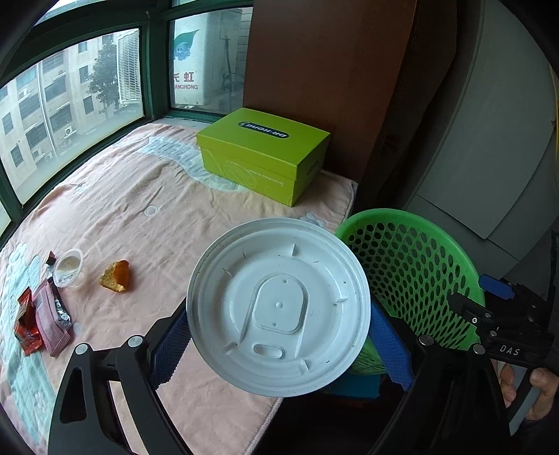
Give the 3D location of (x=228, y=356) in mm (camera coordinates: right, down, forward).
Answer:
(-25, 58, 93)

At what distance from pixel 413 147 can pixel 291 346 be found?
0.78m

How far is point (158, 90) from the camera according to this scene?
55.4cm

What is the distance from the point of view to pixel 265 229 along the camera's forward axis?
12.1 cm

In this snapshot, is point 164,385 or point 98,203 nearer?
point 164,385

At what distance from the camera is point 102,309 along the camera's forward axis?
0.669 feet

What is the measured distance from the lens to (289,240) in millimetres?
121

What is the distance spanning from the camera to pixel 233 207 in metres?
0.35

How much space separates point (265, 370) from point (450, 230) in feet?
2.68

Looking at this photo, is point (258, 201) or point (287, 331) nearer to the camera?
point (287, 331)

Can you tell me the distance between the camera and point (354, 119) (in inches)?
13.60

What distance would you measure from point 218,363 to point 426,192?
0.73 meters

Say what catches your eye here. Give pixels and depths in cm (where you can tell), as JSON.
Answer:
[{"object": "small clear cup", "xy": [68, 267]}, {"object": "round white plastic lid", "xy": [278, 306], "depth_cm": 10.8}, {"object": "green mesh basket", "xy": [412, 265]}, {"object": "pink blanket", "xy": [139, 195], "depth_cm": 34.5}, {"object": "orange peel", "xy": [115, 276], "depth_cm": 21.7}, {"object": "lime-green box", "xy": [264, 154], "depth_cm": 30.3}]

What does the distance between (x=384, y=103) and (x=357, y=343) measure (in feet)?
1.28

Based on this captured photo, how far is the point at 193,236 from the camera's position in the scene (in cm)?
30.0

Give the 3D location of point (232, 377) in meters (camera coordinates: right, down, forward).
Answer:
(-0.022, 0.066, 0.086)

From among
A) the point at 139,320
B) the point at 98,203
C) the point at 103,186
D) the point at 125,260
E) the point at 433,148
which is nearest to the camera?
the point at 139,320

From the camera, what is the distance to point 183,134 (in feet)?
1.72
